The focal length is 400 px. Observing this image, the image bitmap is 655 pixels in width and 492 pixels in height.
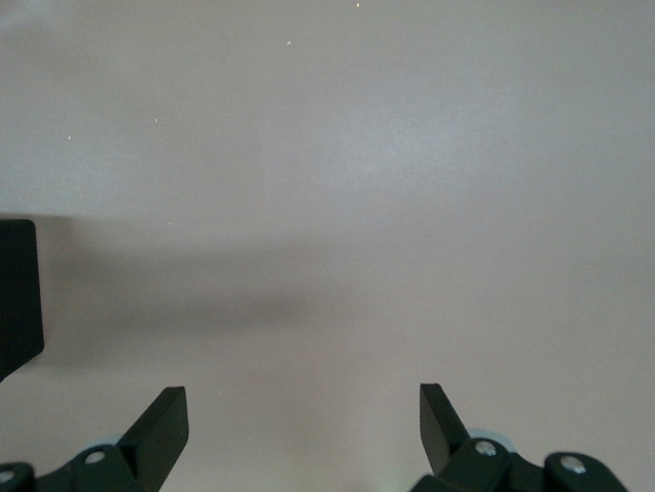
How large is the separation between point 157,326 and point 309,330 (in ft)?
0.82

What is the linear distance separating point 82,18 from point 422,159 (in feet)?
1.78

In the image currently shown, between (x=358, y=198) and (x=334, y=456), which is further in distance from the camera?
(x=334, y=456)

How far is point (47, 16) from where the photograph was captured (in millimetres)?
578

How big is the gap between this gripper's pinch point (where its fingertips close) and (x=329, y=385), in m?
0.52

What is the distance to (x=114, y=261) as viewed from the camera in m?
0.63

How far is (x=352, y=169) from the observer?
604 mm

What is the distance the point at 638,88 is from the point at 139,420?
741 millimetres

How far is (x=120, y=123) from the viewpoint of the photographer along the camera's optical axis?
23.60 inches

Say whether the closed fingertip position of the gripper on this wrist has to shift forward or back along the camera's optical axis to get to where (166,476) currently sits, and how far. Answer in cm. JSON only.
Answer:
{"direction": "back", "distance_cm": 3.3}

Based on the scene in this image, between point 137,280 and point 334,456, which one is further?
point 334,456

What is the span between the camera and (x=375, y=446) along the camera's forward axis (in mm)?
674

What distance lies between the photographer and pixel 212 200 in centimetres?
61.5

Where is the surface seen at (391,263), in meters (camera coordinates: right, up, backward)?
(0.097, -0.026, -0.625)

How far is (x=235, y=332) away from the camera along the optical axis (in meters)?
0.65

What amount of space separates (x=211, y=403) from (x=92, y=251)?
0.32 m

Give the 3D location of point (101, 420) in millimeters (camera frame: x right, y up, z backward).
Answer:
(-393, -298, -675)

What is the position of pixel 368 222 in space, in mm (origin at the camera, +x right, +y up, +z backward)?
(60, 38, -616)

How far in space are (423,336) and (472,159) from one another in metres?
0.29

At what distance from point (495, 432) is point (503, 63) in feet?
1.93

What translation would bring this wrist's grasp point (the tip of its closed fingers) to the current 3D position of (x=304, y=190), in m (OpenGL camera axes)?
(-0.029, 0.148, -0.446)

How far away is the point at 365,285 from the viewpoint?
2.069 ft

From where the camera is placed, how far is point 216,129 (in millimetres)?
598

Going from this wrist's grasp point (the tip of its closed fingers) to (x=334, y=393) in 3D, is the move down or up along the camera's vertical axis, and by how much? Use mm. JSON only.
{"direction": "down", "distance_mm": 183}

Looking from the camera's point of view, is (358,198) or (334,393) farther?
(334,393)
